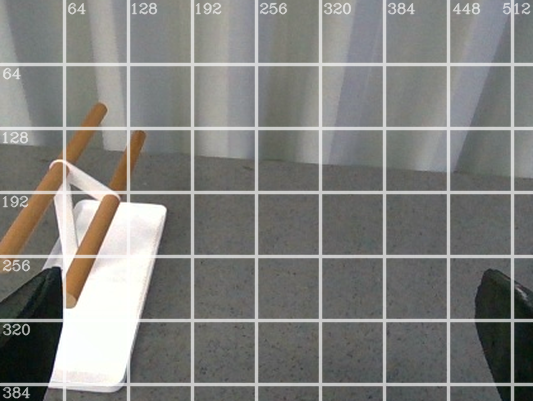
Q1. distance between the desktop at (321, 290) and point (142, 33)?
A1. Close to 38.1 centimetres.

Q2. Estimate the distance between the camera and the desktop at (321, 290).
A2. Roughly 50.1 centimetres.

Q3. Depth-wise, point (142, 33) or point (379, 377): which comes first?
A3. Closer: point (379, 377)

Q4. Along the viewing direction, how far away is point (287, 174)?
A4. It's 69.2 centimetres away.

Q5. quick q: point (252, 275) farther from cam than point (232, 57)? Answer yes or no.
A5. No.

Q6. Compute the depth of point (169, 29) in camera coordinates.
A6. Close to 62.1 centimetres.

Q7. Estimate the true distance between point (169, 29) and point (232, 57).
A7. The distance is about 9.0 centimetres.

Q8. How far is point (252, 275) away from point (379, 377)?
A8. Looks like 15.3 centimetres.

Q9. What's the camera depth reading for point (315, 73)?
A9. 64.5 centimetres or so.

